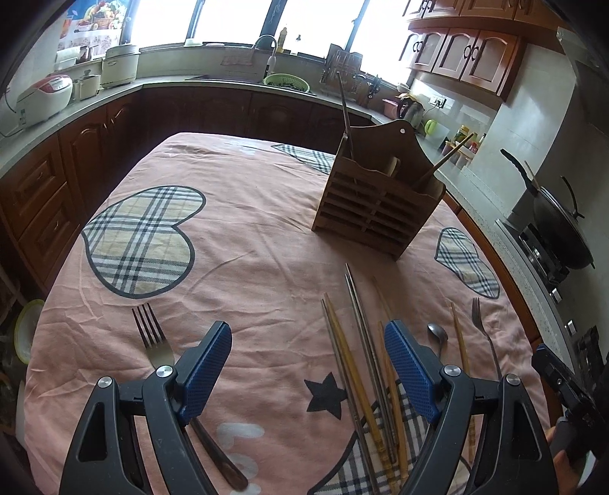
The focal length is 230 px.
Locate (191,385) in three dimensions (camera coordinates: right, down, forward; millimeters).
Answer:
(-41, 44, 67)

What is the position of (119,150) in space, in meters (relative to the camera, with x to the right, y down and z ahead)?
(-1.020, -0.594, 0.860)

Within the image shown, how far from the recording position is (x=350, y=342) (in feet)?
0.766

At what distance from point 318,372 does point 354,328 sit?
0.068 meters

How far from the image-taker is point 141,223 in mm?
252

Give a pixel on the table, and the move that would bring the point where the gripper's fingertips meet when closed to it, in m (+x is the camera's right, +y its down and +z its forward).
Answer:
(236,236), offset (-0.090, -0.065, 0.156)

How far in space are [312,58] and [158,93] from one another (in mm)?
1106

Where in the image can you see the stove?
[538, 253]

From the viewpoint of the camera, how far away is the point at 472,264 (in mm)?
421

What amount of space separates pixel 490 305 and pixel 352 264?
304mm

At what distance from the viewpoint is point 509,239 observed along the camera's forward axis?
1.681 feet

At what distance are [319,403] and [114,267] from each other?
10.13 inches

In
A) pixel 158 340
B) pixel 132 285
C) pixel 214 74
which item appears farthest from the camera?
pixel 214 74

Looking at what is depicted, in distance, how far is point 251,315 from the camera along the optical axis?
22.2cm

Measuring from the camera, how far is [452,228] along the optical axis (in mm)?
502

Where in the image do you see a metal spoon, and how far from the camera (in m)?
[438, 335], 0.267 m

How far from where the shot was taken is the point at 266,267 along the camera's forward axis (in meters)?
0.269

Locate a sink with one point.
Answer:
(238,80)

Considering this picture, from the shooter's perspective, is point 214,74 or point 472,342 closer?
point 472,342

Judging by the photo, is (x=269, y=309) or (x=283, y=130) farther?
(x=283, y=130)

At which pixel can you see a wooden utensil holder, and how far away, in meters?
(377, 194), 0.285 meters

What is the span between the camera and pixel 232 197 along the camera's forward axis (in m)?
0.340
